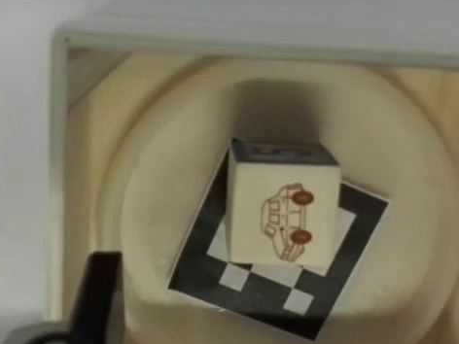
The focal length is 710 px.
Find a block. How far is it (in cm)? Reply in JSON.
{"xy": [284, 177], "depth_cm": 19.5}
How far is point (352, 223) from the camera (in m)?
0.236
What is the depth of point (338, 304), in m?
0.245
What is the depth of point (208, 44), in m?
0.162
